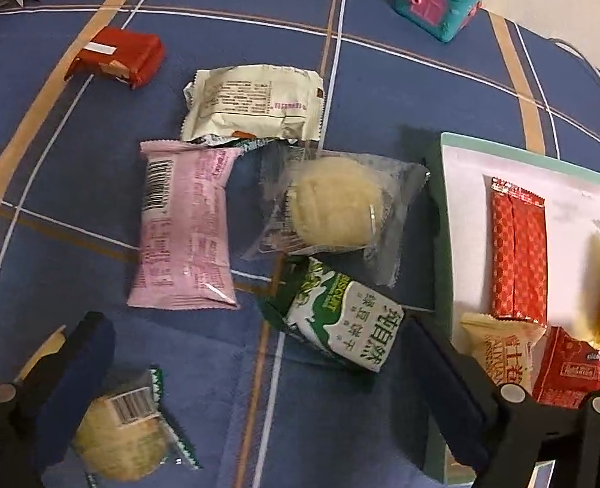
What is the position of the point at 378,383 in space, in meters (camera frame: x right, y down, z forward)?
(0.049, 0.085, 0.210)

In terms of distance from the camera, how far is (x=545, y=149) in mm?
292

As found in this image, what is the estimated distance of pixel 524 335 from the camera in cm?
19.8

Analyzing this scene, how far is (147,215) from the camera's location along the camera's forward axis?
0.191 m

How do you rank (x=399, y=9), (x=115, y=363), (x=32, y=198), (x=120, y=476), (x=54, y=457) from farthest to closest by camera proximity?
(x=399, y=9) > (x=32, y=198) > (x=115, y=363) > (x=120, y=476) > (x=54, y=457)

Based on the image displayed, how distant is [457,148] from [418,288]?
4.22 inches

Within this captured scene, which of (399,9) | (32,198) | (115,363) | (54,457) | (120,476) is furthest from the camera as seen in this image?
(399,9)

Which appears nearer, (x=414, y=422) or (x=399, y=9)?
(x=414, y=422)

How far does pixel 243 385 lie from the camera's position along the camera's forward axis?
0.199 meters

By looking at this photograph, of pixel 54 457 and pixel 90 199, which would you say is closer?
pixel 54 457

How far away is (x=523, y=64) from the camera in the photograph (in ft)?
1.094

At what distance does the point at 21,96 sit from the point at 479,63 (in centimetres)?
44.9

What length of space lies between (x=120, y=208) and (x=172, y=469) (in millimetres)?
169

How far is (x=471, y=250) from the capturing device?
9.64 inches

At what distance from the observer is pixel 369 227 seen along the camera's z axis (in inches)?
8.15

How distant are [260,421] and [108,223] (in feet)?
0.511

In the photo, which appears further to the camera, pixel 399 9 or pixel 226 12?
pixel 399 9

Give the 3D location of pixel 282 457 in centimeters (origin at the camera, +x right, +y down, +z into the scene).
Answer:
(-0.7, 12.4, 18.8)

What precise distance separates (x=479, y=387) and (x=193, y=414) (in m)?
0.163

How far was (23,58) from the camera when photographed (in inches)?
9.75

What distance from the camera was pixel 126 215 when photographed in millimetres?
219

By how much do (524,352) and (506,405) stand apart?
14.7 centimetres

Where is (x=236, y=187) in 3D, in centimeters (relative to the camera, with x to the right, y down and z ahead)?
(-4.2, -3.7, 23.6)
